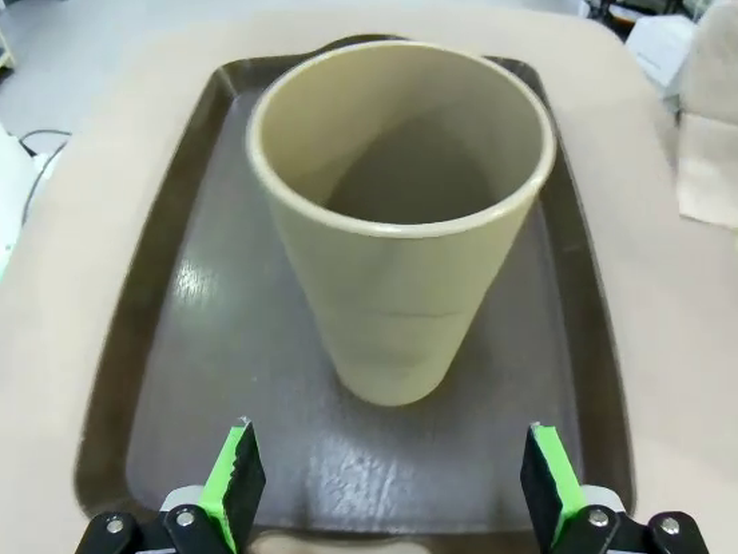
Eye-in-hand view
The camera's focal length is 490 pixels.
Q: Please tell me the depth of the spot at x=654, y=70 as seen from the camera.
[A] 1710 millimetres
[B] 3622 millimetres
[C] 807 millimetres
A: [A] 1710 millimetres
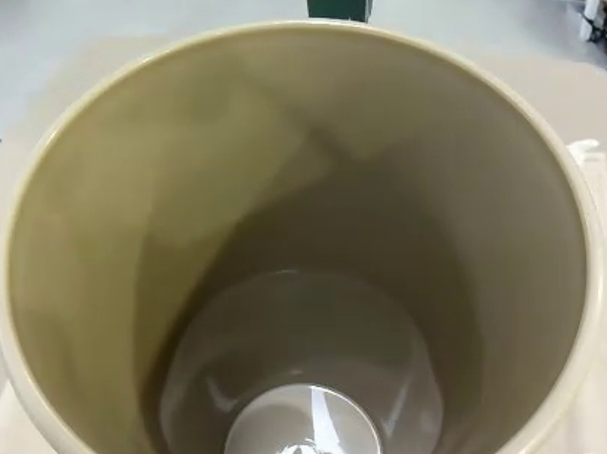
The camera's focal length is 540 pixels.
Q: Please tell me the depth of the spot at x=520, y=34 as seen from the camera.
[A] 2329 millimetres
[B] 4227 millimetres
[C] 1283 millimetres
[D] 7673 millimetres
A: [A] 2329 millimetres
